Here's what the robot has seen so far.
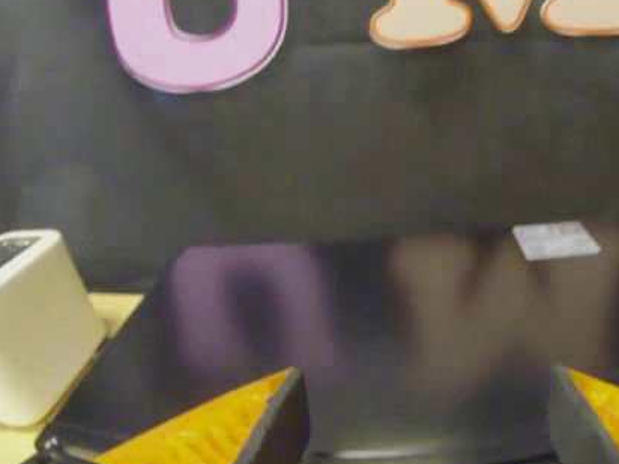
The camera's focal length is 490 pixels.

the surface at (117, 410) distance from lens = 20 cm
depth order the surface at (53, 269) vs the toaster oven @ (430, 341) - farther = the surface at (53, 269)
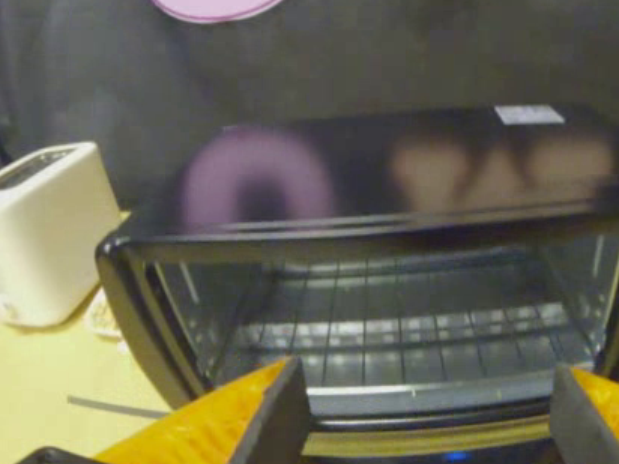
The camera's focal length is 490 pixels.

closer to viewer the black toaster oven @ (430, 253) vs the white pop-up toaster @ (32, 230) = the black toaster oven
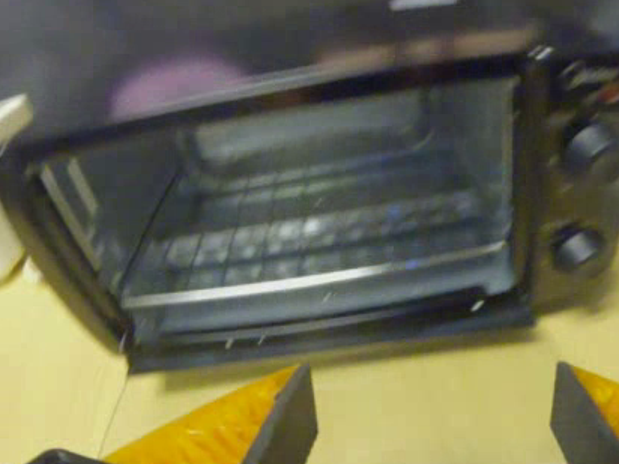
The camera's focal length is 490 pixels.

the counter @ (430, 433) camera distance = 25 cm
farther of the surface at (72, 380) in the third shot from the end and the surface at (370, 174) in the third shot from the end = the surface at (370, 174) in the third shot from the end
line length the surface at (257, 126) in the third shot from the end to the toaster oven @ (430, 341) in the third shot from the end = 45 cm
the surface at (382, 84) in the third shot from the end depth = 56 cm
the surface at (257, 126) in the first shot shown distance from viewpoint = 60 cm
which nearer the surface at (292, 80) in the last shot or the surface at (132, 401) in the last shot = the surface at (292, 80) in the last shot
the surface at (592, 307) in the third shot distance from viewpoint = 28 cm
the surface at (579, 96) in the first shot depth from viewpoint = 53 cm
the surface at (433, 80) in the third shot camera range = 19 cm
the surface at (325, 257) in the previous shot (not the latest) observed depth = 21 cm
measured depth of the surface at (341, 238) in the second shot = 21 cm
